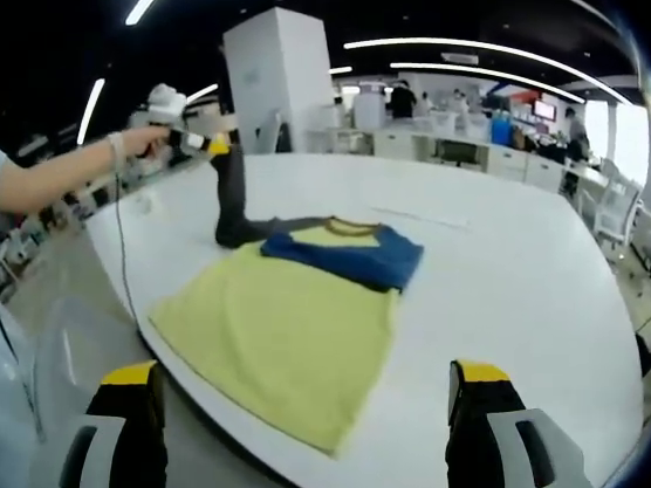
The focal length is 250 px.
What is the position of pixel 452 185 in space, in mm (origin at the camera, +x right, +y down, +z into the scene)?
(449, -209, 779)

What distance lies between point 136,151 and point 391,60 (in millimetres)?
7591

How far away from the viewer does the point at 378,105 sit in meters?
2.27

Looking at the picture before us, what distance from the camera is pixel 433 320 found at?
31.2cm

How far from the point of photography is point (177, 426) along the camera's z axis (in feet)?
0.64

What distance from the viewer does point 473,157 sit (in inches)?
107.87

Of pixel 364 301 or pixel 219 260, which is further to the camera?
pixel 219 260

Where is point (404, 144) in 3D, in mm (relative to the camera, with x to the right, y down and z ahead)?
(804, -1002, 2278)

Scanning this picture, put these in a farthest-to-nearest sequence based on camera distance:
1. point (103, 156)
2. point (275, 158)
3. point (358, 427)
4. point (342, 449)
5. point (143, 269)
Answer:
1. point (275, 158)
2. point (143, 269)
3. point (103, 156)
4. point (358, 427)
5. point (342, 449)

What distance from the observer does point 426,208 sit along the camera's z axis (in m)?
0.62

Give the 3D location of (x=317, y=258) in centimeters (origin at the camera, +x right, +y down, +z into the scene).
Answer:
(-1.4, 2.5, 44.8)

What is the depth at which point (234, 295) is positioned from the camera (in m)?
0.39

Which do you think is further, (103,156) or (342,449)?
(103,156)

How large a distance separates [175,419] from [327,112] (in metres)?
2.92

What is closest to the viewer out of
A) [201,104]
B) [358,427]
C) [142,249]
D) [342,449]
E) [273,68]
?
[342,449]

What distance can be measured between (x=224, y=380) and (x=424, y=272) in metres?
0.35

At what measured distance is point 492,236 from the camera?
48.1cm

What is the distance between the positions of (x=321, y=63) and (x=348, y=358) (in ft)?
12.15

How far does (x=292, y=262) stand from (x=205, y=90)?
21.303ft

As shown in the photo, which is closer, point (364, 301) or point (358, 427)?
point (358, 427)

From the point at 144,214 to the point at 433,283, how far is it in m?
1.08

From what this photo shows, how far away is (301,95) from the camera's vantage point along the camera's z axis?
271.0cm

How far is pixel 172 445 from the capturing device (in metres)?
0.17
